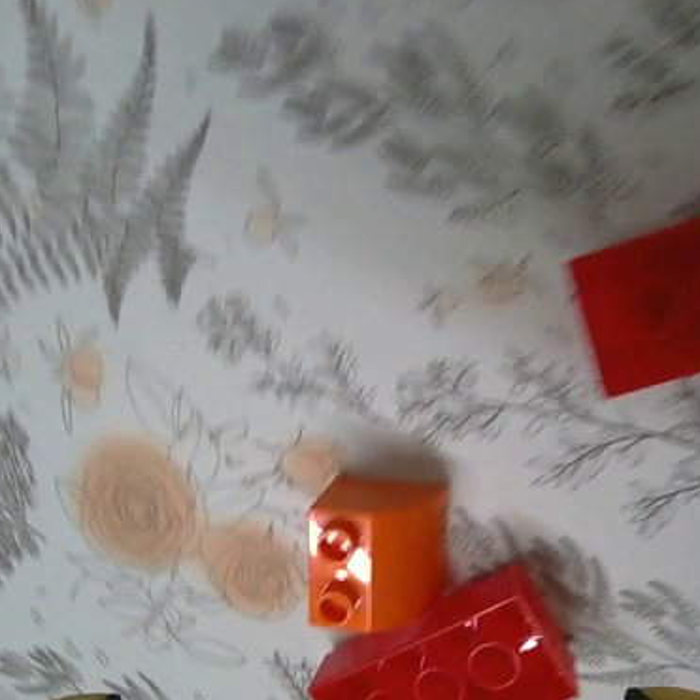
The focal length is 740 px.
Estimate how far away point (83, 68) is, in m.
0.193
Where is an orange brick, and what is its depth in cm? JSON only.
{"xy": [372, 546], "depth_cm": 17.6}
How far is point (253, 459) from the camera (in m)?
0.209
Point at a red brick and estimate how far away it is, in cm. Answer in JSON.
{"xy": [448, 670], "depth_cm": 18.7}
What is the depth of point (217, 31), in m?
0.183
